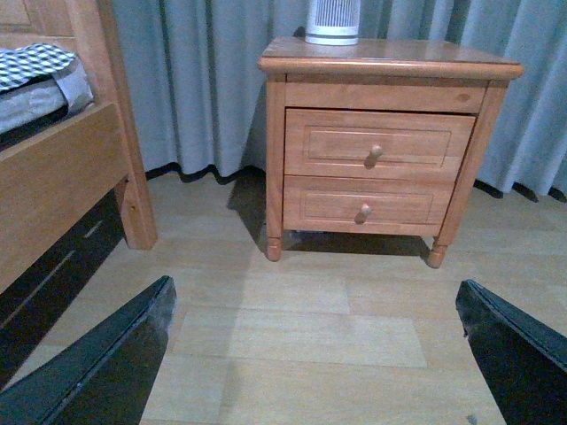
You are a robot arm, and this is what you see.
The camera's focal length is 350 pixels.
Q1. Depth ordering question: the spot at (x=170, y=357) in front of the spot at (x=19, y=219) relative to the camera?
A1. No

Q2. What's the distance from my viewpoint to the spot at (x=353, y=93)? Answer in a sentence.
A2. The camera is 65.1 cm from the spot at (x=353, y=93).

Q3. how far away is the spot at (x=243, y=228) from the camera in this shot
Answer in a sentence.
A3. The camera is 102.0 cm from the spot at (x=243, y=228).

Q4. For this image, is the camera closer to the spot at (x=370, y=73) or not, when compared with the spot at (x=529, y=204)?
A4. Yes

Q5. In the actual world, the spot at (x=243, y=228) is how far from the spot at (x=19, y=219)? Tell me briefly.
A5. 58.3 cm or so.

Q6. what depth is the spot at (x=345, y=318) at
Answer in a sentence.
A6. It's 73.9 cm away.

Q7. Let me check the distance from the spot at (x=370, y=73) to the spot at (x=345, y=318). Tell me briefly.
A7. Around 47.9 cm, point to point.

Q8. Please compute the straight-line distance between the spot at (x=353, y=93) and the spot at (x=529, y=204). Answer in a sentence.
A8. I'd say 86.8 cm.

